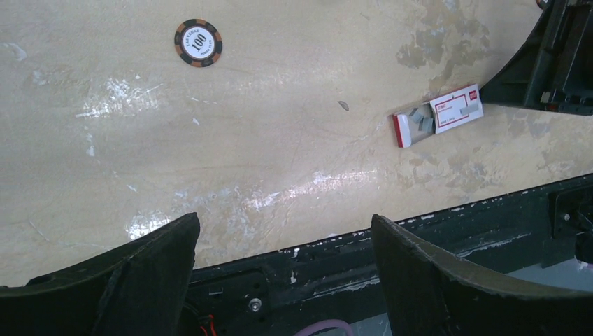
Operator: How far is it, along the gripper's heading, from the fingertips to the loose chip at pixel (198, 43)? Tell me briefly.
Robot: Around 18 centimetres forward.
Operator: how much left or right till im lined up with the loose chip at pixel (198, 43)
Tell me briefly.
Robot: 8 centimetres left, approximately.
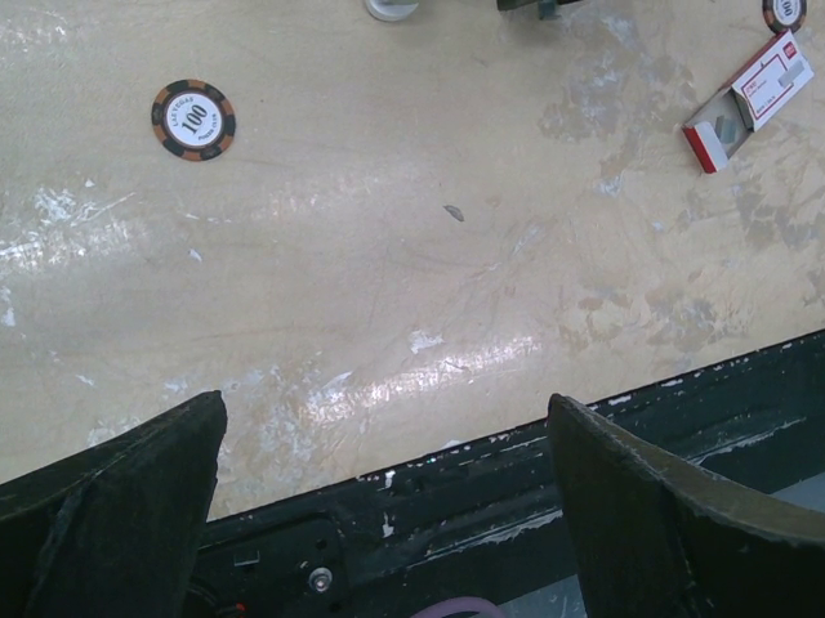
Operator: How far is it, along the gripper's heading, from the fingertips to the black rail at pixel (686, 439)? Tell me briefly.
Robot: Around 12 centimetres forward.
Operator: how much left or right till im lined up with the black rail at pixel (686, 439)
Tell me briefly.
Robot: 20 centimetres right, approximately.
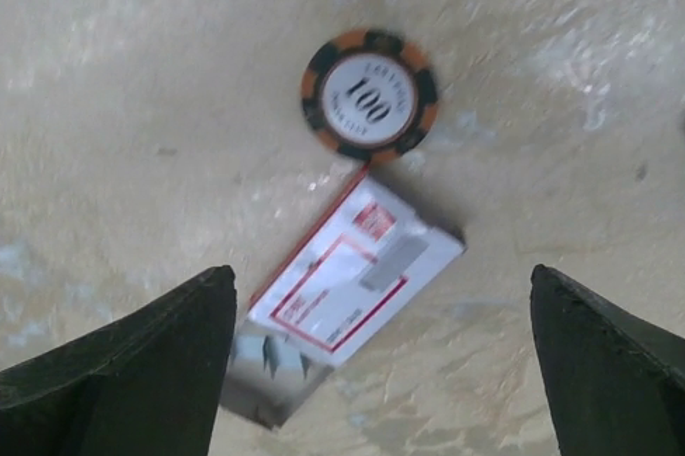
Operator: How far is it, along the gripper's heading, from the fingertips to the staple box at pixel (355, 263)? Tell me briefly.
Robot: Around 4 centimetres forward.
